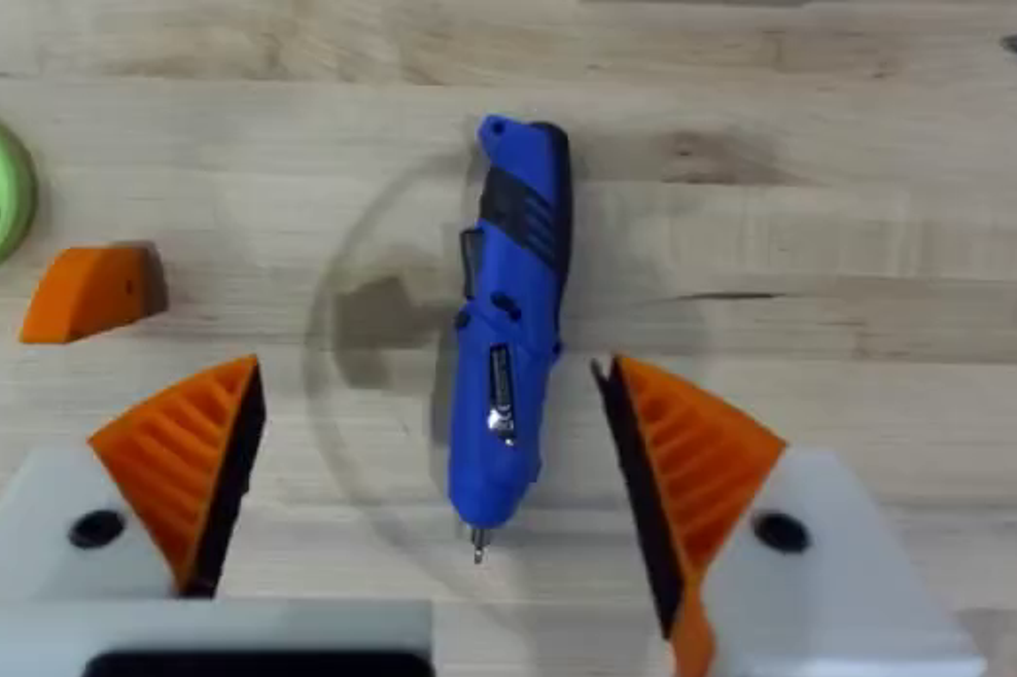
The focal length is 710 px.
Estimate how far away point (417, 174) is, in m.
0.37
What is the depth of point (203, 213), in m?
0.38
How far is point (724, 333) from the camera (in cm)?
38.3
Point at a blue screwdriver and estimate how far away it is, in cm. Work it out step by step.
Location: (518, 242)
Edges: (496, 527), (524, 123)
Span in pixels = sqrt((524 - 496)^2 + (527 - 123)^2) = 405 px
Actual span ≈ 19.8 cm
Distance = focal length * actual span / span in pixels = 710 * 19.8 / 405 = 34.7 cm
